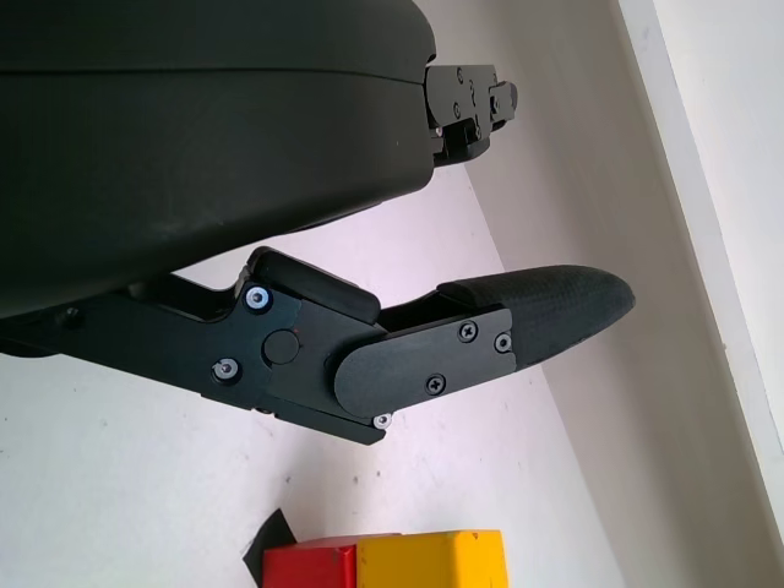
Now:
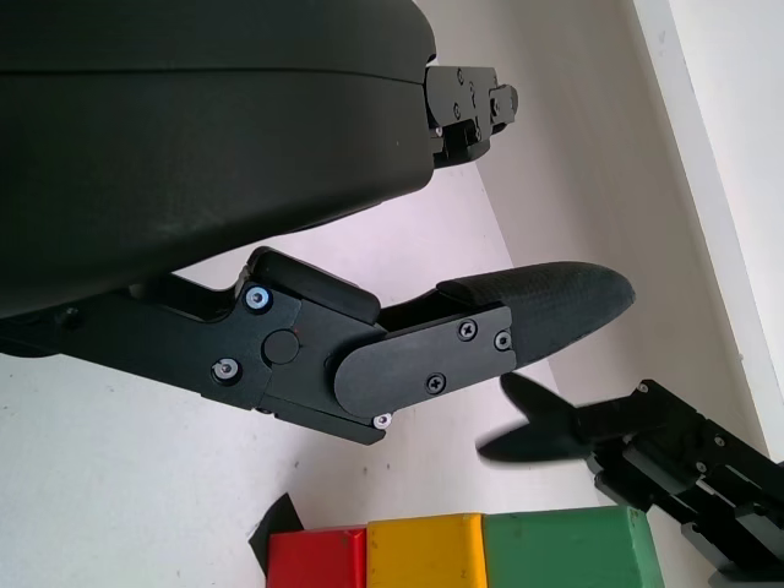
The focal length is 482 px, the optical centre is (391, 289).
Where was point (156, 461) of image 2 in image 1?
[149, 488]
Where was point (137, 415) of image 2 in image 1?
[130, 445]
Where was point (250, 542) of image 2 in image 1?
[244, 559]
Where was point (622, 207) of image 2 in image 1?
[610, 204]
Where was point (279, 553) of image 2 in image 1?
[273, 568]
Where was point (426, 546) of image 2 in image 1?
[413, 563]
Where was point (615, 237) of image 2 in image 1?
[603, 233]
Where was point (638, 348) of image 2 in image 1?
[628, 342]
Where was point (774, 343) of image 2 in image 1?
[759, 336]
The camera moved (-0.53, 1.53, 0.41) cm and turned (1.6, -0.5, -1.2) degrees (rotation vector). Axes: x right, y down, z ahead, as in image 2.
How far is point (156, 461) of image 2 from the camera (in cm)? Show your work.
Match in image 1: (149, 488)
Lens distortion: small
Corrected for the turn = (149, 488) rotated by (-1.6, 0.5, 1.2) degrees = (147, 498)
Disparity in y = 498 − 461 = 37 px
Pixels from centre = 498 − 289 = 209 px
Depth = (focal length × move down − pixels from centre × move ahead) / disparity = (482 × 1.53 − 209 × 0.41) / 37 = (737.46 − 85.69) / 37 = 651.77 / 37 = 17.6 cm
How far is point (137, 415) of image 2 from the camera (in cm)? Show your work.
Match in image 1: (130, 445)
Lens distortion: small
Corrected for the turn = (130, 445) rotated by (-1.6, 0.5, 1.2) degrees = (130, 454)
Disparity in y = 454 − 415 = 39 px
Pixels from centre = 454 − 289 = 165 px
Depth = (focal length × move down − pixels from centre × move ahead) / disparity = (482 × 1.53 − 165 × 0.41) / 39 = (737.46 − 67.65) / 39 = 669.81 / 39 = 17.2 cm
